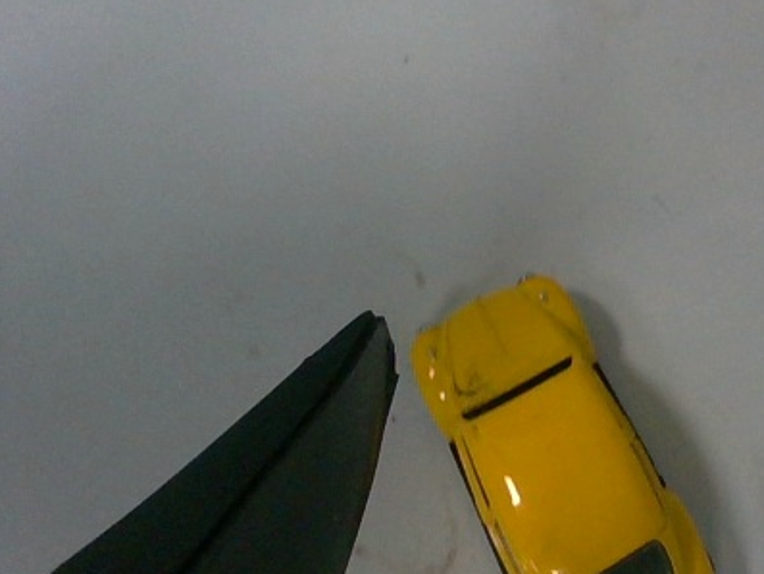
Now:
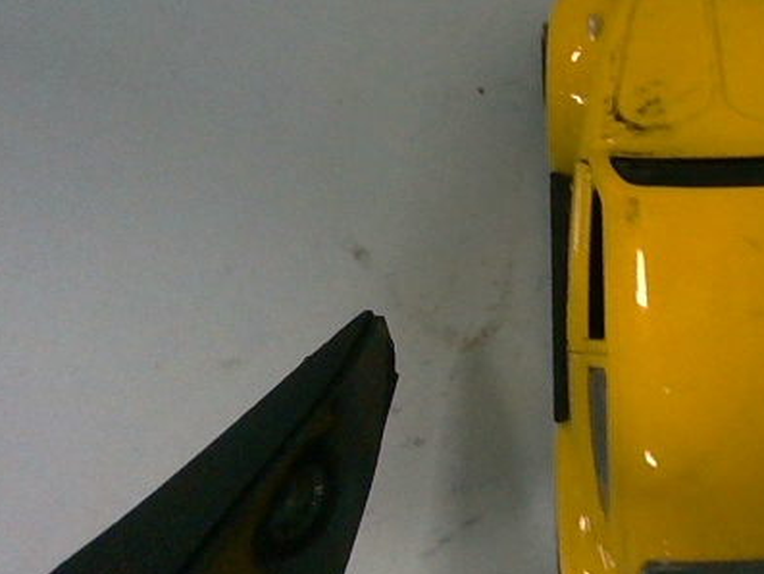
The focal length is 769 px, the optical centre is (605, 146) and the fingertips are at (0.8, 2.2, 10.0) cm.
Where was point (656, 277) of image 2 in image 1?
[500, 459]
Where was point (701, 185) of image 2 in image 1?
[506, 406]
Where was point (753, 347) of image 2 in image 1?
[557, 469]
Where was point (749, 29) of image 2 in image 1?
[509, 315]
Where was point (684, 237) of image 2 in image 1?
[506, 434]
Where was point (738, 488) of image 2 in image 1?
[579, 541]
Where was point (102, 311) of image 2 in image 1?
out of view
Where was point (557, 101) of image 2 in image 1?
[433, 403]
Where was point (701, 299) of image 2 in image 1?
[525, 459]
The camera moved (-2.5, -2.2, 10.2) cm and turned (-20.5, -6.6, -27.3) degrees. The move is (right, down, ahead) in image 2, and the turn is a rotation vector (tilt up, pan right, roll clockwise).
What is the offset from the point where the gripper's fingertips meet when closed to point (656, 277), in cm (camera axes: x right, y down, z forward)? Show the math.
Same point in image 1: (500, 459)
Lens distortion: small
With the camera's turn undone = (500, 459) rotated by (20.5, 6.6, 27.3) degrees = (531, 120)
Disparity in y = 120 − 277 = -157 px
Pixels from centre = 120 − 146 = -26 px
Depth = (focal length × move down − pixels from centre × move ahead) / disparity = (769 × (-2.2) − (-26) × 10.2) / (-157) = (-1691.8 − (-265.2)) / (-157) = -1426.6 / (-157) = 9.1 cm
Right of the camera = (x − centre x) × depth / focal length = (656 − 605) × 9.1 / 769 = 0.6 cm
Down from the camera = (y − centre y) × depth / focal length = (277 − 146) × 9.1 / 769 = 1.6 cm
Offset = (right, down, depth) − fingertips = (0.6, 1.6, 9.1) − (0.8, 2.2, 10.0) = (-0.2, -0.6, -0.9) cm
Between the fingers? maybe
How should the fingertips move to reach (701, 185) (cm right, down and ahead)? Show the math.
Same point in image 1: (506, 406)
Lens distortion: small
With the camera's turn undone = (506, 406) rotated by (20.5, 6.6, 27.3) degrees = (556, 81)
Disparity in x = 556 − 701 = -145 px
Pixels from centre = 556 − 605 = -49 px
Depth = (focal length × move right − pixels from centre × move ahead) / disparity = (769 × (-2.5) − (-49) × 10.2) / (-145) = (-1922.5 − (-499.8)) / (-145) = -1422.7 / (-145) = 9.8 cm
Right of the camera = (x − centre x) × depth / focal length = (701 − 605) × 9.8 / 769 = 1.2 cm
Down from the camera = (y − centre y) × depth / focal length = (185 − 146) × 9.8 / 769 = 0.5 cm
Offset = (right, down, depth) − fingertips = (1.2, 0.5, 9.8) − (0.8, 2.2, 10.0) = (0.4, -1.7, -0.2) cm
Between the fingers? maybe
